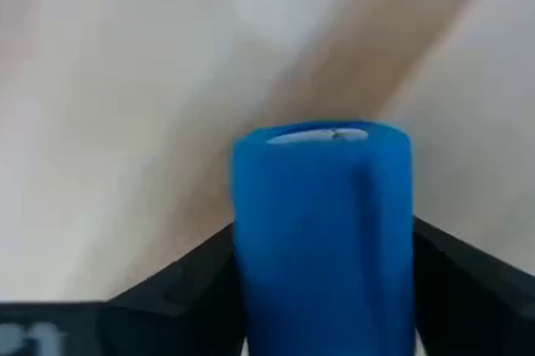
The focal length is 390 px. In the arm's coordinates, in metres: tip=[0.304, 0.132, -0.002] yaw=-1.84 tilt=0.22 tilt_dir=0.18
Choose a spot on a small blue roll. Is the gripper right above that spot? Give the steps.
Small blue roll: pixel (321, 238)
Going straight down, the gripper lands at: (329, 231)
Gap right in the image: about -0.001 m
Gap up in the image: about 0.009 m
Image right, in the arm's axes = (cos(yaw), sin(yaw)) = (cos(-1.84), sin(-1.84)) = (-0.266, -0.964)
Image up, in the arm's axes = (-sin(yaw), cos(yaw)) = (0.964, -0.266)
Move = gap right * image right + gap up * image up = -0.001 * (-0.266, -0.964) + 0.009 * (0.964, -0.266) = (0.009, -0.001) m
Target = tip + move = (0.304, 0.132) + (0.009, -0.001) = (0.313, 0.131) m
Distance to move = sqrt(0.009^2 + (-0.001)^2) = 0.009 m
Lined up (within 0.02 m)? 0.009 < 0.02, so yes
